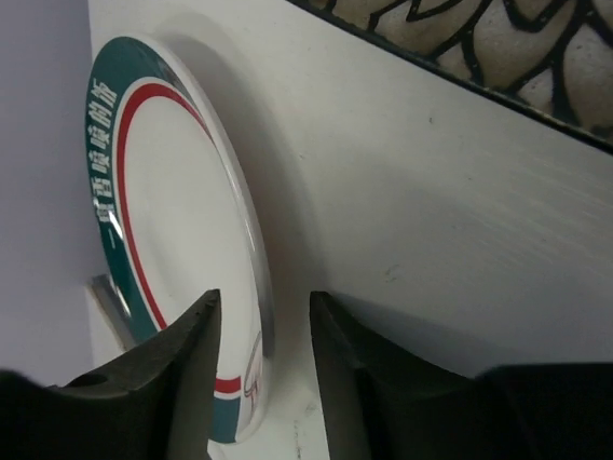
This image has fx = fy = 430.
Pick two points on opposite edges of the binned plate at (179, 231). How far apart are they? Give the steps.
Real size ≈ 17.5 cm
Edge pixels: (126, 36), (236, 442)
Size in the image = sqrt((236 - 126)^2 + (442 - 36)^2) = 421 px
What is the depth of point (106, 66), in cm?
20.4
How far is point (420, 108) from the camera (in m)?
0.099
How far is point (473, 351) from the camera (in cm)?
10.3
